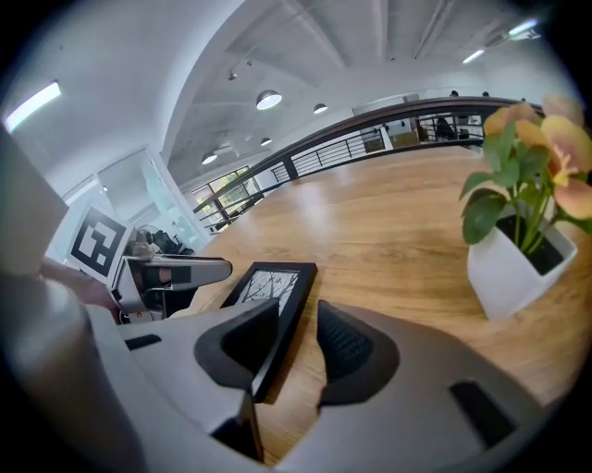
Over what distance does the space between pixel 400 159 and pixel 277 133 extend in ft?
20.994

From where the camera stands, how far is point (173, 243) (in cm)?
310.7

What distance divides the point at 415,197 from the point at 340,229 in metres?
0.159

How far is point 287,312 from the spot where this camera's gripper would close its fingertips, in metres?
0.035

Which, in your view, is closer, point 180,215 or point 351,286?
point 351,286

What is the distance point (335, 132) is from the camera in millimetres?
665

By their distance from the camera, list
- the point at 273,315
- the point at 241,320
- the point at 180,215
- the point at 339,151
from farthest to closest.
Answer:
the point at 339,151
the point at 180,215
the point at 273,315
the point at 241,320

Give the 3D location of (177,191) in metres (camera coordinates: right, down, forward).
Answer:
(-1.952, -0.658, 1.786)

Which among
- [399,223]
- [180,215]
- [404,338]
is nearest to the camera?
[404,338]

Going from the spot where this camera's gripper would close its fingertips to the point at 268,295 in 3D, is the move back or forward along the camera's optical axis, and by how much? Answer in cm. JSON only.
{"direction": "forward", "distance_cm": 5.2}

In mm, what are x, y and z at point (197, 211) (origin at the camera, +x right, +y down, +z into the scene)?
(-1661, -352, 2000)

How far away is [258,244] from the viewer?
0.305 m

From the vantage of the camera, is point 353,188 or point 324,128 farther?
point 324,128

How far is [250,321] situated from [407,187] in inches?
13.79

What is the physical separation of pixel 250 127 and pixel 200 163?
2378mm

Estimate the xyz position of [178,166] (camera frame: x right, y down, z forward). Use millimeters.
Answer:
(-3503, -1935, 3133)

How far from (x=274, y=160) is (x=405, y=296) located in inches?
42.09

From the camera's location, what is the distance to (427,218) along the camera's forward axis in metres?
0.157

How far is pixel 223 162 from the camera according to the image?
4.416 m

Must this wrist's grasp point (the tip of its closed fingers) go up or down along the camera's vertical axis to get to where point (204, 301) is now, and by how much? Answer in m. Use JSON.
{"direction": "down", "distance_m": 0.067}

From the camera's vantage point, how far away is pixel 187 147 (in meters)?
3.078

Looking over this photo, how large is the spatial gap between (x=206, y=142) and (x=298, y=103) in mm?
3450

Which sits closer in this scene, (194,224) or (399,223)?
(399,223)

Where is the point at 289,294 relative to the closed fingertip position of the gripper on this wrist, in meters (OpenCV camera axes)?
(-0.002, 0.016, 0.040)

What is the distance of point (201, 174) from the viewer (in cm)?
386.2

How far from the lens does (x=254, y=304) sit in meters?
0.086

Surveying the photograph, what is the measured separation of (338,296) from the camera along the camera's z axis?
13.2 centimetres
